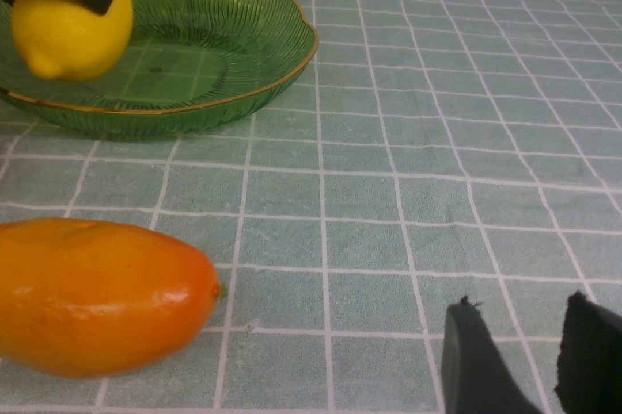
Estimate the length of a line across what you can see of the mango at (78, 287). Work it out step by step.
Actual span ≈ 6.2 cm
Opposite edges: (72, 377), (83, 220)
Span in the image = √((83 − 72)² + (377 − 220)²) = 157 px
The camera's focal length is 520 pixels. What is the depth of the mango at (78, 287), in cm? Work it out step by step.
Depth = focal length × actual span ÷ span in the image = 520 × 6.2 ÷ 157 = 20.5 cm
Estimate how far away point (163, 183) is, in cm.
31.5
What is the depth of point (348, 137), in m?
0.367
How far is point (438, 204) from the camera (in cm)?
32.3
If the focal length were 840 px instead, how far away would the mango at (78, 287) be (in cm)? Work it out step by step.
Depth = focal length × actual span ÷ span in the image = 840 × 6.2 ÷ 157 = 33.2 cm
